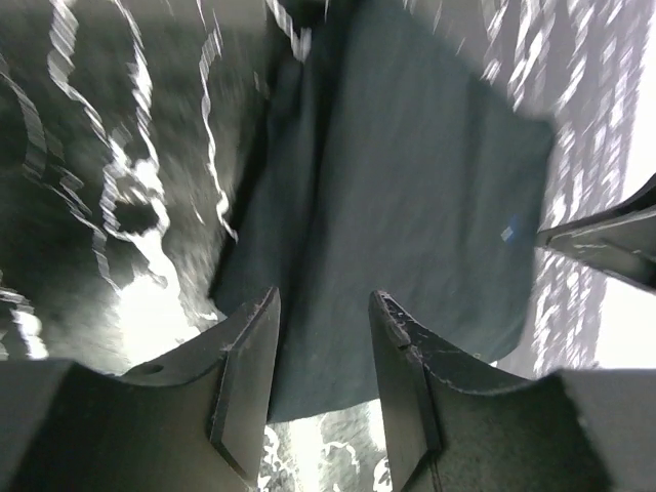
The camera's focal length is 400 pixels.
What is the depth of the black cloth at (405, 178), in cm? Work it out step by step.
Physical span ≈ 25.0 cm
Opposite edges: (340, 408), (445, 43)
Span in pixels = √((445 − 340)² + (408 − 43)²) = 380 px
Distance from the camera = focal length × physical span ÷ span in pixels = 400 × 25.0 ÷ 380 = 26.3 cm
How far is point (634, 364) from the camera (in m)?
0.75
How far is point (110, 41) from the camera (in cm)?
14.7
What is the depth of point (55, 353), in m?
0.16
